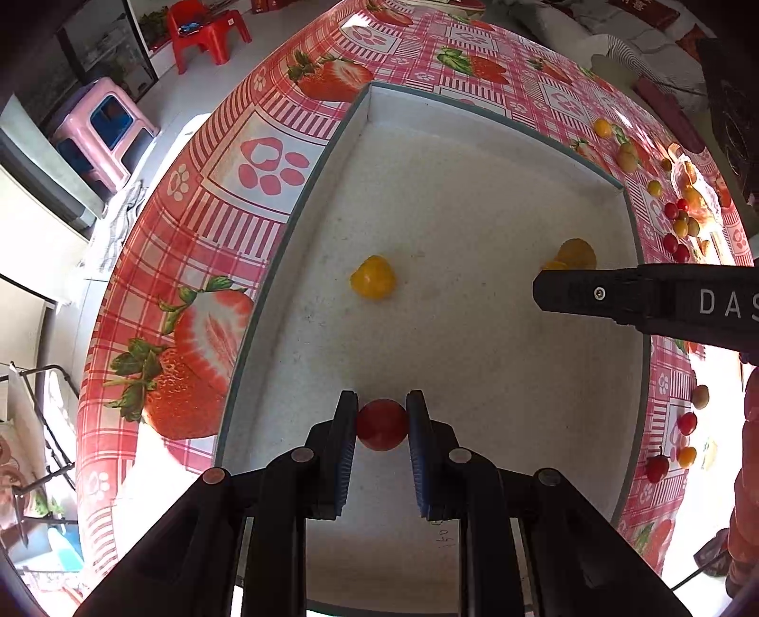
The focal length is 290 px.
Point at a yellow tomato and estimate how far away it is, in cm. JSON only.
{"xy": [373, 278], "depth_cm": 13.0}
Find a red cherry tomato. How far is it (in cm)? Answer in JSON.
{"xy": [382, 425], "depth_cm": 11.1}
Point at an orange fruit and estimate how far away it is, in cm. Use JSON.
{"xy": [576, 253], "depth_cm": 14.2}
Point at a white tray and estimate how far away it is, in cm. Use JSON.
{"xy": [451, 189], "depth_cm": 16.6}
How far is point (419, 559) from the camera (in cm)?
11.6
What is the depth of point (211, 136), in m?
0.113
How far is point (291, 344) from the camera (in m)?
0.136
